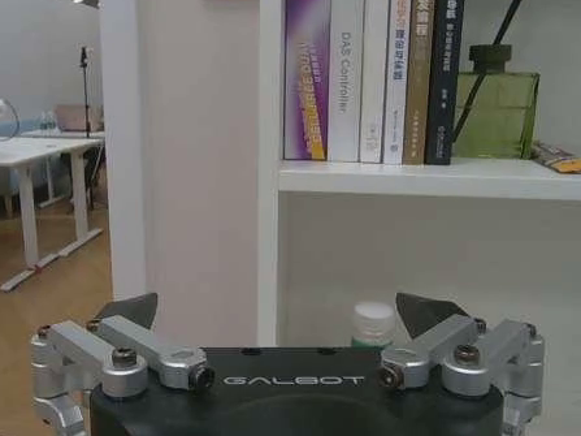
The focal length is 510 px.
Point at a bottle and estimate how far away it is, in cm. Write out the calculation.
Position in the image: (374, 318)
Endpoints: (352, 323), (395, 326)
Apparent size = √((395 - 352)² + (326 - 323)²) = 43 px
Physical size ≈ 4.1 cm
Distance = focal length × physical size / apparent size = 510 × 4.1 / 43 = 48.6 cm
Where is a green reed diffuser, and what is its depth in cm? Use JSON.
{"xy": [497, 99], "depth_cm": 52.5}
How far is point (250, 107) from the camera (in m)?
0.691
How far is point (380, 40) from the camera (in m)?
0.473
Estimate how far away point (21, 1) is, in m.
4.919
